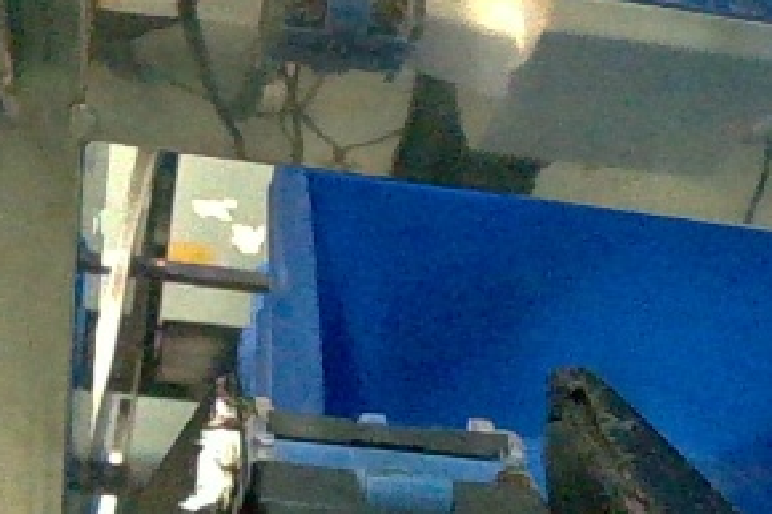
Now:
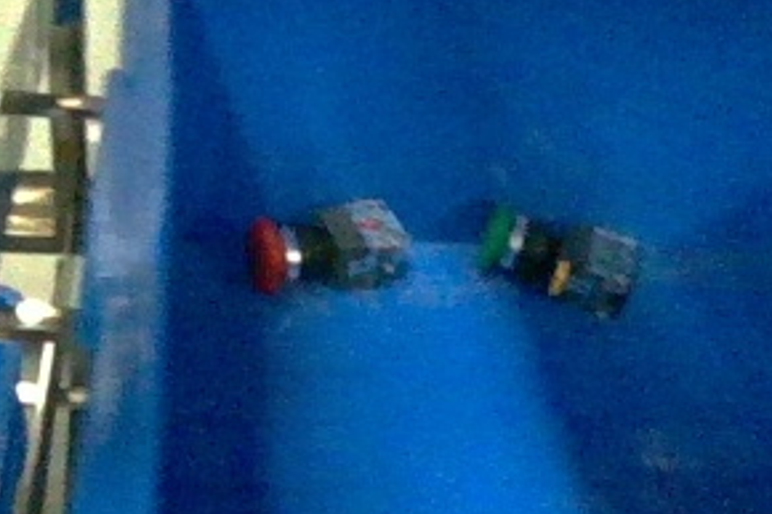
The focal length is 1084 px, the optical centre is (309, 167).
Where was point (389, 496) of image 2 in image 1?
out of view
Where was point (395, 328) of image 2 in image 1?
out of view
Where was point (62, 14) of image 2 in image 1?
[159, 179]
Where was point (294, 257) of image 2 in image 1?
hidden
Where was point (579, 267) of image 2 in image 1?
hidden
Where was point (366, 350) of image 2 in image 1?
out of view
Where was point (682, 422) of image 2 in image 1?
out of view
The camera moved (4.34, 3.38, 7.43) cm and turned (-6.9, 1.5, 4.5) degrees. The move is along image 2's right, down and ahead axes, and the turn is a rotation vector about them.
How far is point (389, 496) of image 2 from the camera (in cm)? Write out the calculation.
In image 1: out of view, so can't triangulate
Depth ≈ 46.3 cm
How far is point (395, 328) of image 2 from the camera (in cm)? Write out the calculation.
In image 1: out of view, so can't triangulate
Depth ≈ 53.7 cm
